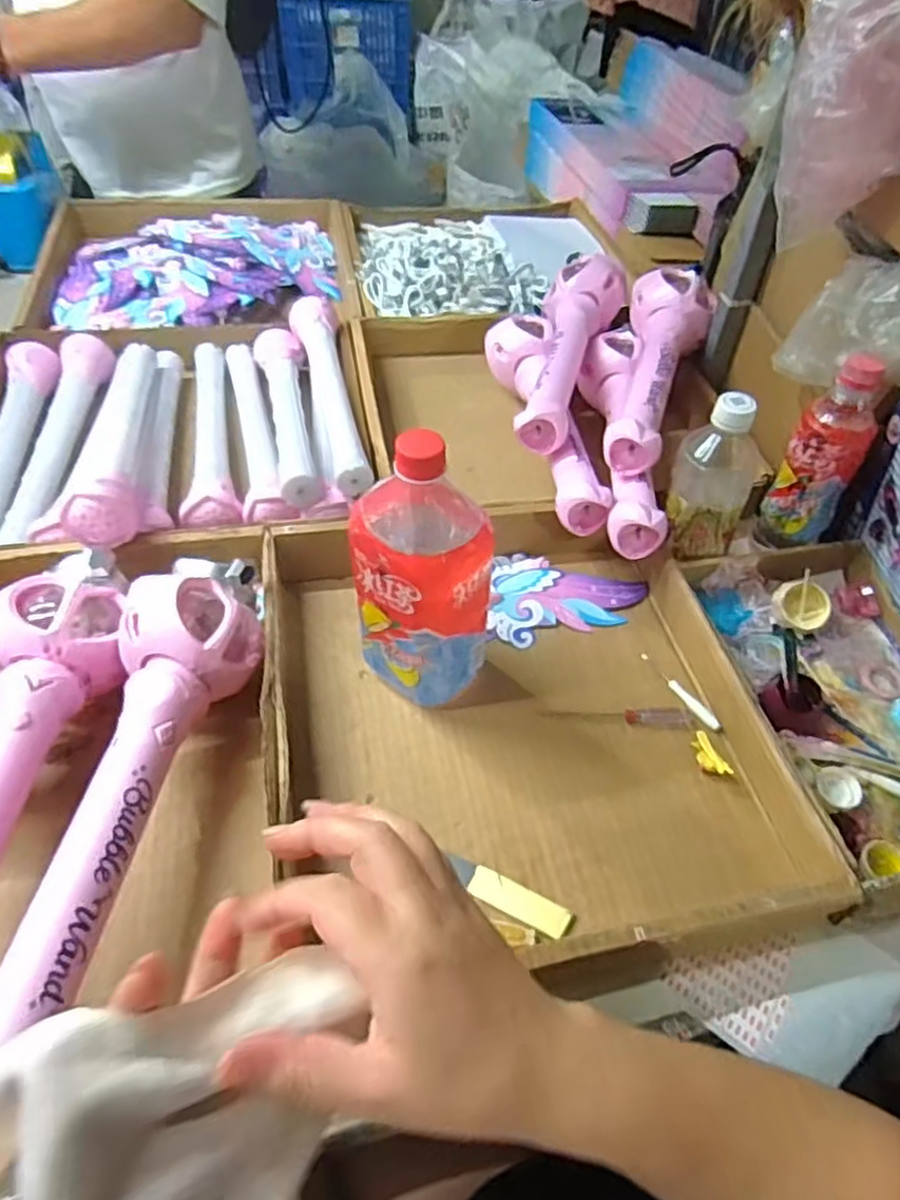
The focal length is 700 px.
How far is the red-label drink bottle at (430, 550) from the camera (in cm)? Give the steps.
Endpoints: (421, 428), (421, 707)
Physical size ≈ 19.7 cm
Size in pixels = 707 - 428 = 279 px
Depth = focal length · physical size / size in pixels = 700 · 19.7 / 279 = 49.4 cm
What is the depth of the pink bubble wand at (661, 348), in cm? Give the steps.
Endpoints: (678, 268), (638, 474)
Physical size ≈ 21.3 cm
Size in pixels = √((678 - 638)² + (474 - 268)²) = 210 px
Depth = focal length · physical size / size in pixels = 700 · 21.3 / 210 = 71.0 cm
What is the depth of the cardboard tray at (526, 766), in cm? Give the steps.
Endpoints: (269, 818), (825, 818)
Physical size ≈ 41.9 cm
Size in pixels = 825 - 269 = 556 px
Depth = focal length · physical size / size in pixels = 700 · 41.9 / 556 = 52.8 cm
